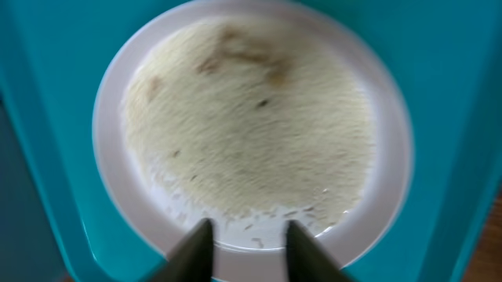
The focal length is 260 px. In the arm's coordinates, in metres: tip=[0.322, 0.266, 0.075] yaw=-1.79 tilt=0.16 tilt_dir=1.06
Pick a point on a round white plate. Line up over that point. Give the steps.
Round white plate: pixel (245, 265)
Going straight down, the gripper lands at: (265, 154)
Offset right in the picture ≈ -0.014 m
Offset up in the picture ≈ -0.099 m
Picture right, in the arm's axes = (cos(yaw), sin(yaw)) = (cos(-1.79), sin(-1.79)) = (-0.217, -0.976)
Picture up, in the arm's axes = (-sin(yaw), cos(yaw)) = (0.976, -0.217)
Move = offset right × picture right + offset up × picture up = -0.014 × (-0.217, -0.976) + (-0.099) × (0.976, -0.217) = (-0.094, 0.035) m
Goal = tip + move = (0.322, 0.266) + (-0.094, 0.035) = (0.228, 0.301) m
Length of the move = √((-0.094)² + 0.035²) = 0.100 m
Lined up to begin with (within 0.02 m)? 0.100 ≥ 0.02, so no
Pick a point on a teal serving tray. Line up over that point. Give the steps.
Teal serving tray: pixel (434, 38)
Going straight down, the gripper lands at: (265, 154)
Offset right in the picture ≈ 0.084 m
Offset up in the picture ≈ 0.068 m
Picture right, in the arm's axes = (cos(yaw), sin(yaw)) = (cos(-1.79), sin(-1.79)) = (-0.217, -0.976)
Picture up, in the arm's axes = (-sin(yaw), cos(yaw)) = (0.976, -0.217)
Move = offset right × picture right + offset up × picture up = 0.084 × (-0.217, -0.976) + 0.068 × (0.976, -0.217) = (0.048, -0.097) m
Goal = tip + move = (0.322, 0.266) + (0.048, -0.097) = (0.370, 0.169) m
Length of the move = √(0.048² + (-0.097)²) = 0.108 m
Lined up to begin with (within 0.02 m)? 0.108 ≥ 0.02, so no
